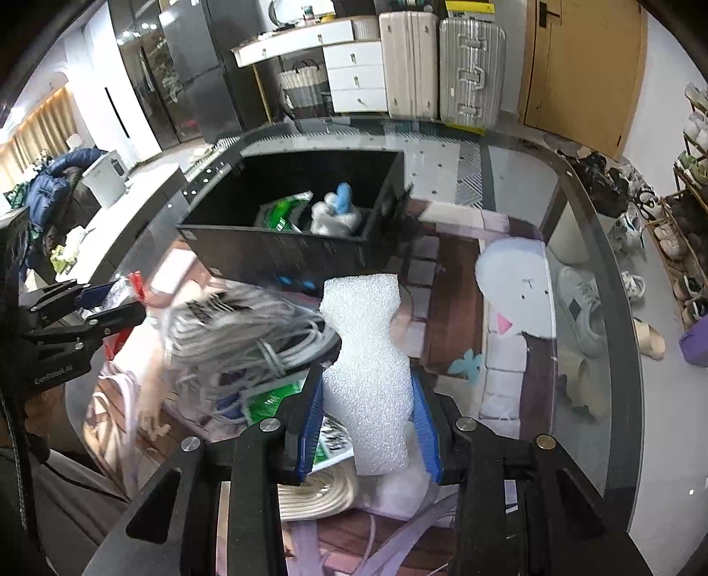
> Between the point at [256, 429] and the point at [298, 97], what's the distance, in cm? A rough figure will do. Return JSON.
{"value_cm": 197}
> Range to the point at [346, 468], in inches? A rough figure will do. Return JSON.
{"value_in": 5}
